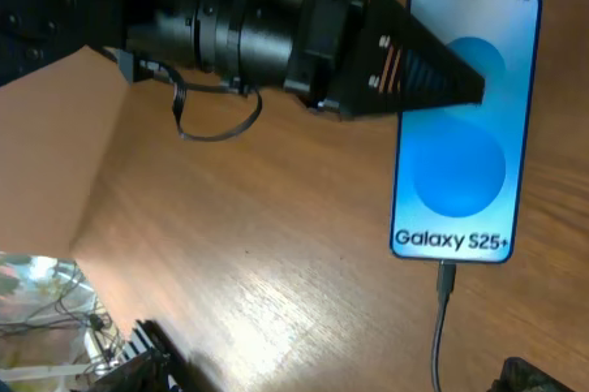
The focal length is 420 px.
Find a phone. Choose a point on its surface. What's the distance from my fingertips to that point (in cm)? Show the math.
Where the fingertips would meet: at (335, 375), depth ≈ 9.5 cm
Phone: at (460, 141), depth ≈ 24.6 cm
Forward = object depth − fingertip depth = 24.6 − 9.5 = 15.1 cm
Right of the fingertips ≈ 7.2 cm
Down from the fingertips ≈ -8.1 cm
Total distance = √(forward² + right² + down²) = √(15.1² + 7.2² + (-8.1)²) = 18.6 cm
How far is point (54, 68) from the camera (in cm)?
69.6
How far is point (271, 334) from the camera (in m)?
0.436
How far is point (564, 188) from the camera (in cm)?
28.9
